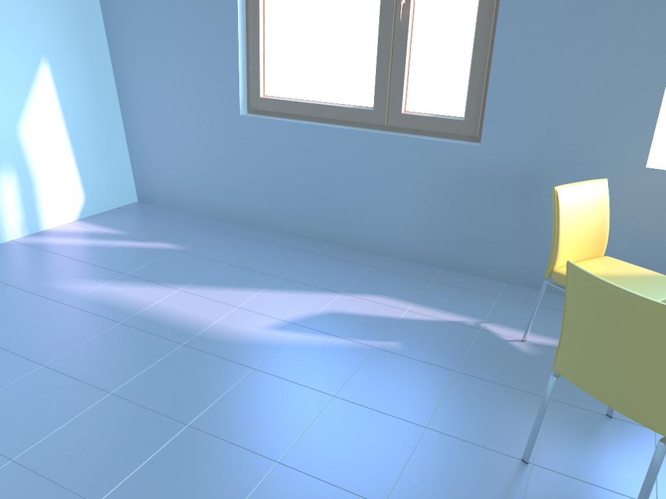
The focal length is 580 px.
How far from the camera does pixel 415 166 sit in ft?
10.2

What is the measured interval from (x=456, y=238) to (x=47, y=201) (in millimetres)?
2467

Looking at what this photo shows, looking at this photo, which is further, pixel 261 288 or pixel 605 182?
pixel 261 288

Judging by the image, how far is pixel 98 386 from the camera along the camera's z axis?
6.93 feet

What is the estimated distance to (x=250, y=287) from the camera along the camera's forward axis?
2.93 m

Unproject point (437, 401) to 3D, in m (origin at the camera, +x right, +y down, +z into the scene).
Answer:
(0.38, 0.56, 2.11)

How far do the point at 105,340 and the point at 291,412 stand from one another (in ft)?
3.00

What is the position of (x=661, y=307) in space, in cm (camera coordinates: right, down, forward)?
(77, 14, 135)

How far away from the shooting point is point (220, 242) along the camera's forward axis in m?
3.49

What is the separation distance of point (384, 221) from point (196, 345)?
1.38 metres

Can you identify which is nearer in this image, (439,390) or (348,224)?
(439,390)

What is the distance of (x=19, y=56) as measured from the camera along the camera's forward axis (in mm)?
3289

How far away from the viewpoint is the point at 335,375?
224 cm

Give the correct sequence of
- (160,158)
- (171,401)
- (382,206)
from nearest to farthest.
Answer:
(171,401)
(382,206)
(160,158)

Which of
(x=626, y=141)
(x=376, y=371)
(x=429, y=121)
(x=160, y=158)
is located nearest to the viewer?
(x=376, y=371)

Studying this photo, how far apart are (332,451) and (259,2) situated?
2.55 metres

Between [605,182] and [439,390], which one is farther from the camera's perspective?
[605,182]

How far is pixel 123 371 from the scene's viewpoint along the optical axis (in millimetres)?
2203

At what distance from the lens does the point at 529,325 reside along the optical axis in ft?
8.16

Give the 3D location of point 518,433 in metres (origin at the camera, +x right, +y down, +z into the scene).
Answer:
(0.63, 0.63, 1.96)

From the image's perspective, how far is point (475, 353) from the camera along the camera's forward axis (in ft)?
7.96

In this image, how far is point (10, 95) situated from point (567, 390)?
3240 mm

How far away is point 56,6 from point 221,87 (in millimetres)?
1092
